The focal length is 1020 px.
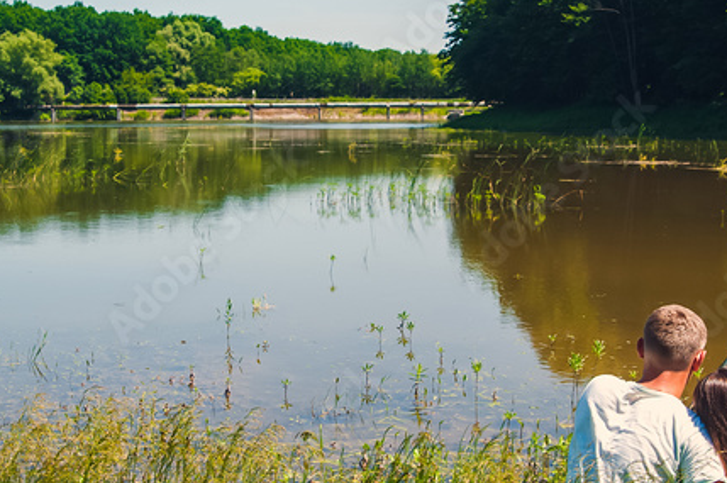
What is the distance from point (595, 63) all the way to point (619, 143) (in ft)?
67.0

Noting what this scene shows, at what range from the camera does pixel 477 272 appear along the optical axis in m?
13.2

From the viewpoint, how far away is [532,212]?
728 inches

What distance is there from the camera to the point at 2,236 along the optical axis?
16506 millimetres

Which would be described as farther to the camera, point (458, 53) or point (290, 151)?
point (458, 53)

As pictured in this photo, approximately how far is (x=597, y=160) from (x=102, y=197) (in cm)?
1551

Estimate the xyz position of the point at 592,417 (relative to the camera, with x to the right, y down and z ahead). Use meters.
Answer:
(0.79, 0.60, 3.50)

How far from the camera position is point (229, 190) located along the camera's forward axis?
970 inches

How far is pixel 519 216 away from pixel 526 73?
5021 centimetres

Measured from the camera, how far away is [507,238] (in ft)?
51.9

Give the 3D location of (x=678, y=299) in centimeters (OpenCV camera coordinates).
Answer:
(340, 62, 1101)

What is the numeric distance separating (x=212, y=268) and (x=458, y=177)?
47.7 feet

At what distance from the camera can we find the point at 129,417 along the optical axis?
6.62 meters

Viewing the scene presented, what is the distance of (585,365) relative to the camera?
27.8ft

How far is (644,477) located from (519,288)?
8.51 m

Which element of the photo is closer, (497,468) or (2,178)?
(497,468)

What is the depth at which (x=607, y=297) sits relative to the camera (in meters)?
11.2

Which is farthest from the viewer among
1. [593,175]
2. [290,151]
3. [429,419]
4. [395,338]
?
[290,151]

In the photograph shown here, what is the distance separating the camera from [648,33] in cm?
5421

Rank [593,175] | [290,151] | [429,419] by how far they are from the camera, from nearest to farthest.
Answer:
[429,419], [593,175], [290,151]

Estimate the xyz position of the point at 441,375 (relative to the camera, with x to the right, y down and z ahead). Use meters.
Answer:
(0.64, 1.09, 8.35)

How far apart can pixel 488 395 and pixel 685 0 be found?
46328 mm
